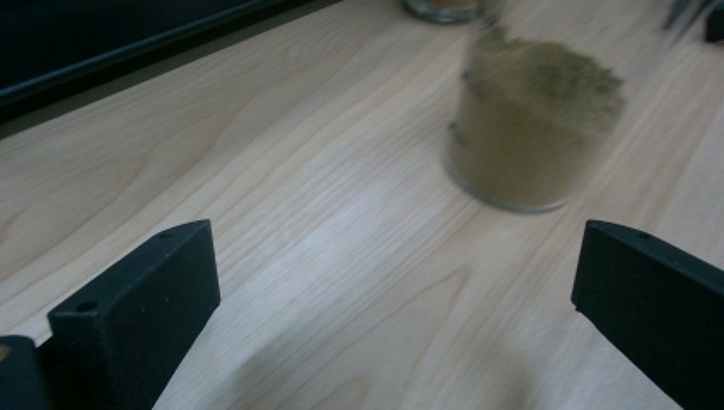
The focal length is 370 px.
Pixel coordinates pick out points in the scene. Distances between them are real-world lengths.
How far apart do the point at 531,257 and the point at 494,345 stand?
0.137 feet

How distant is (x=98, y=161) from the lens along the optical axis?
0.174m

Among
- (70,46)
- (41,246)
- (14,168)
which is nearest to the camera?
(41,246)

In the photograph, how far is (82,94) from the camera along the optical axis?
20.8 cm

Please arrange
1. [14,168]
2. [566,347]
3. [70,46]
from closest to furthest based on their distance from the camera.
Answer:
[566,347] < [14,168] < [70,46]

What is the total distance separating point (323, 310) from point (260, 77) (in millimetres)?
157

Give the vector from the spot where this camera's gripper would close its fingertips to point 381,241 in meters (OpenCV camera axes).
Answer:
(-0.002, 0.007, 0.035)

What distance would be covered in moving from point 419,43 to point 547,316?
204mm

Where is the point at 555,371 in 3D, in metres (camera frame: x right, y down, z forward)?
(0.061, 0.052, 0.116)

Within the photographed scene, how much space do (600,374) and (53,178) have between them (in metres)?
0.229

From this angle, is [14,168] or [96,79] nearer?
[14,168]

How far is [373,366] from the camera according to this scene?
0.116 metres

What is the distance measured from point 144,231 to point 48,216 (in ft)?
0.145

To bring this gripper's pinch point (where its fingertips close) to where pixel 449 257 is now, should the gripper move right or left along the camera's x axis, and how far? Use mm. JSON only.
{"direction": "right", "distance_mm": 25}

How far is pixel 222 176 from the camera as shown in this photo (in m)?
0.170

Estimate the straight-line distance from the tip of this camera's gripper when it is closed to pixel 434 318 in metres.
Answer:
0.038

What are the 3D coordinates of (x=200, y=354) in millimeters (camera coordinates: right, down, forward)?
(-51, 47, 116)

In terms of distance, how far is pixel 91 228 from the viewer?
0.148 m

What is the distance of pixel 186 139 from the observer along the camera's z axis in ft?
0.610

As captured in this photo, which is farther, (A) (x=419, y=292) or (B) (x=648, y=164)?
(B) (x=648, y=164)

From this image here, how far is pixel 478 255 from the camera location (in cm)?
14.5

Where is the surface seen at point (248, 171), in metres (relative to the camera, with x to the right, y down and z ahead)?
(-0.053, -0.016, 0.172)

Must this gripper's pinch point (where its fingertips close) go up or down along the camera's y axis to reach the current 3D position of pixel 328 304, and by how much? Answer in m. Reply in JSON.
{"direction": "down", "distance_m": 0.027}

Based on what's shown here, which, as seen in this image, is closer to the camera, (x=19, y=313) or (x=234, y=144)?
(x=19, y=313)

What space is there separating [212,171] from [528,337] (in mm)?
147

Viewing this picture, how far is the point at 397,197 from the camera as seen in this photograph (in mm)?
164

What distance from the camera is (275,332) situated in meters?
0.123
